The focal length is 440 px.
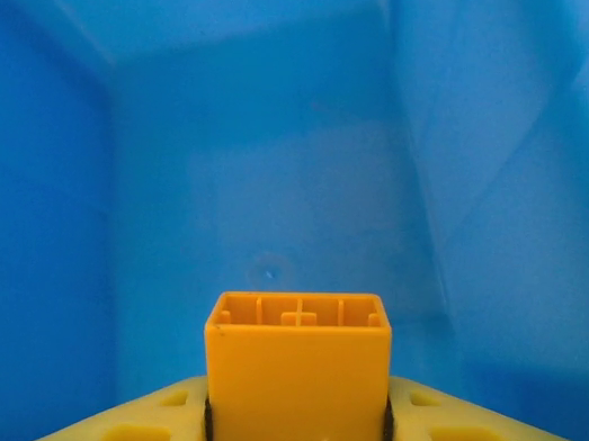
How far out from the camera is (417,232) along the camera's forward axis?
0.533 feet

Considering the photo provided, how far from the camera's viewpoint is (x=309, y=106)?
18.6 centimetres

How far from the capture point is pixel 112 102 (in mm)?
199

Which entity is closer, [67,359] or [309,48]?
[67,359]

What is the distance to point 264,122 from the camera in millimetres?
188

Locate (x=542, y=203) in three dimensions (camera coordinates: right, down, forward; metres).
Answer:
(0.046, -0.003, 0.081)

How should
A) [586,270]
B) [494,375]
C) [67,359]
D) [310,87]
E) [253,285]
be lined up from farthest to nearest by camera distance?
[310,87] > [253,285] > [67,359] > [494,375] > [586,270]

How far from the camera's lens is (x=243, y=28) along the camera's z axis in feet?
0.645

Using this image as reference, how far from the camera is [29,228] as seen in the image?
13.7cm

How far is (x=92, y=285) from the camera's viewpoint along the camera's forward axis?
162mm

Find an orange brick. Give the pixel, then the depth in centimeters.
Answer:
(297, 378), 7.4 centimeters

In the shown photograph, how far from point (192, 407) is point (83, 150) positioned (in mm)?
133

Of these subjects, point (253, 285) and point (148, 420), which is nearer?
point (148, 420)

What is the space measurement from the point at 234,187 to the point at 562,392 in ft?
0.438

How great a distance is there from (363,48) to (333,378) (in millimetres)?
153

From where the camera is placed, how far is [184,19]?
0.617ft

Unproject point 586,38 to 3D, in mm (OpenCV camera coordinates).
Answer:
(42, -26, 63)

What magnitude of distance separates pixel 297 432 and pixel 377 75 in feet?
0.488
